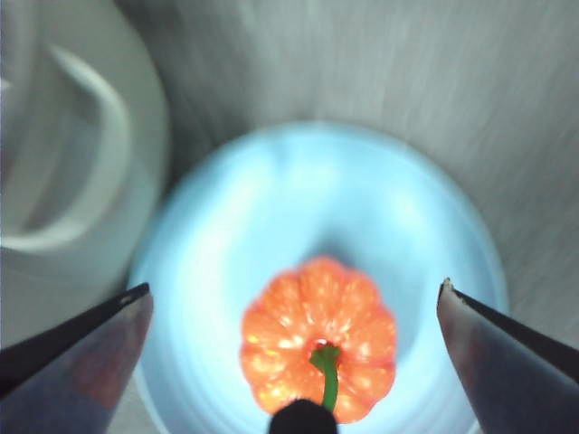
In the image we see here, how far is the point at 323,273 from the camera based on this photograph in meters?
0.198

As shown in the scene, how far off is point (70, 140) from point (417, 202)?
181 mm

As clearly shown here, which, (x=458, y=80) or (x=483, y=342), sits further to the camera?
(x=458, y=80)

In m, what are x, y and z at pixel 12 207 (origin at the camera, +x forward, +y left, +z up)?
(0.146, 0.102, 0.003)

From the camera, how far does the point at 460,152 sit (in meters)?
0.257

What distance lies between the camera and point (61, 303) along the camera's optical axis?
0.203 metres

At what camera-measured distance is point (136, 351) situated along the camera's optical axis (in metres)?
0.115

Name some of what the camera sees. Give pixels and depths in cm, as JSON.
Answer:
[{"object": "plate", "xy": [298, 208], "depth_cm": 25.9}, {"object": "pumpkin", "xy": [318, 339], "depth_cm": 18.9}]

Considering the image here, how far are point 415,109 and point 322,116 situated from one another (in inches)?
2.38

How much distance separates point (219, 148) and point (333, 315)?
5.65 inches

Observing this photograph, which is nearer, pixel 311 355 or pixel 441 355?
pixel 311 355

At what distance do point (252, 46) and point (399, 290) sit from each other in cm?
19.3

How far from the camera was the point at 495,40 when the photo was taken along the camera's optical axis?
26.7 centimetres

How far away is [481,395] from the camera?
107mm

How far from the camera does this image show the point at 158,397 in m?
0.235

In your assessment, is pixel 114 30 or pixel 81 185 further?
pixel 114 30

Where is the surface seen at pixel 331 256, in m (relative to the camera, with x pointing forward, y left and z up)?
(0.252, -0.022, -0.025)

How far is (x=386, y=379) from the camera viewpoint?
0.620ft
